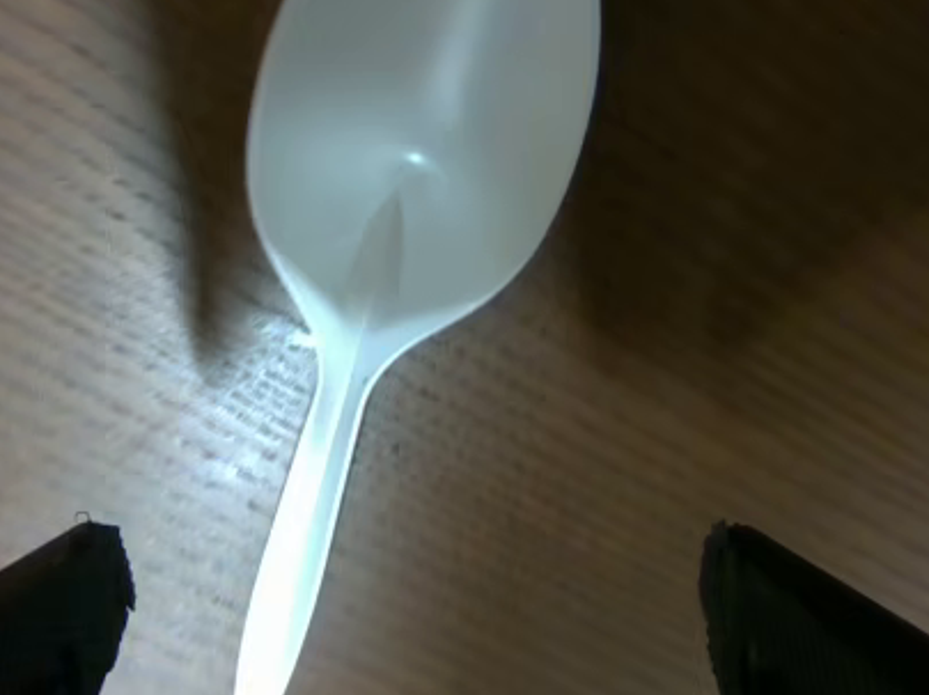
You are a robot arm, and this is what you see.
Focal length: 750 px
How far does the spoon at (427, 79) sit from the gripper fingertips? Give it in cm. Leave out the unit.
6.1
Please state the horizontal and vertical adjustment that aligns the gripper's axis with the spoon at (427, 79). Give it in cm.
right by 0.3, up by 5.7
